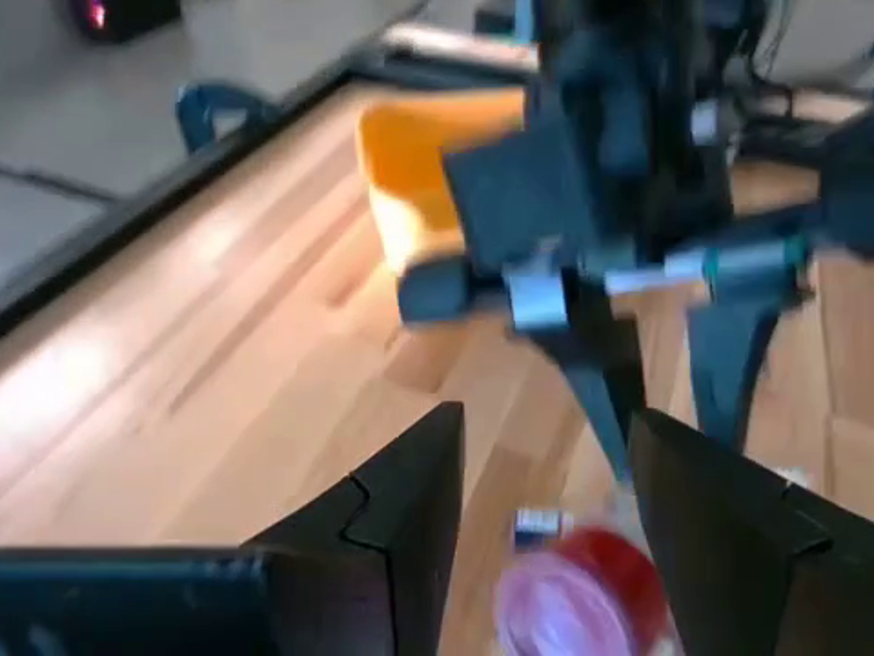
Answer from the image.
> What vertical offset, in the gripper frame, lies between the orange bin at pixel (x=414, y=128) and the gripper's approach axis?
Move 4.8cm up.
> Quick check: fingertips to the orange bin, along the approach axis, how far?
Approx. 38.3cm.
> Is the orange bin to your left, gripper-wise?
Yes
